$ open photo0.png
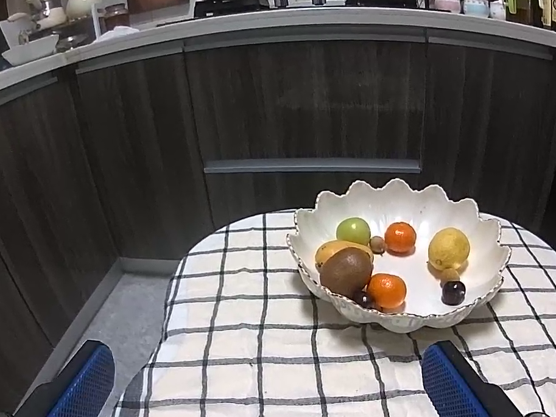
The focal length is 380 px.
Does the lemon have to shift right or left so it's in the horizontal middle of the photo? left
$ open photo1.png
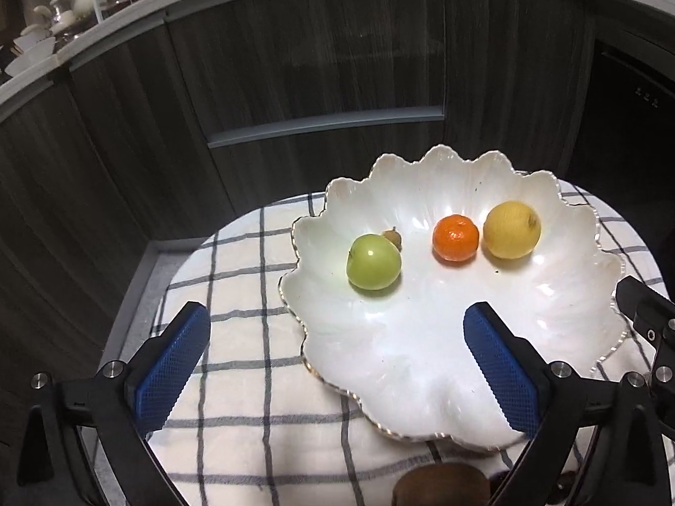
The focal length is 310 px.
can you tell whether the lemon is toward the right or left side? right
